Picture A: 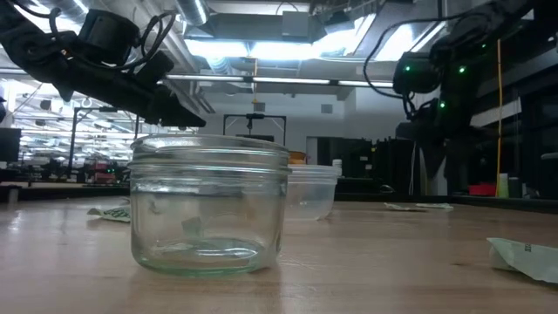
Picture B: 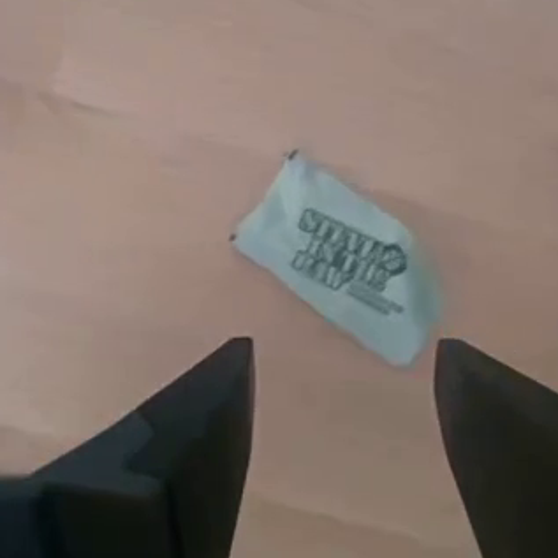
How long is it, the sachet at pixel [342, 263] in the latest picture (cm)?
About 6.0 centimetres.
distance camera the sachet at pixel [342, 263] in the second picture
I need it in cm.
16.2 centimetres, roughly.
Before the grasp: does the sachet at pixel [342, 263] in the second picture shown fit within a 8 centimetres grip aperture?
yes
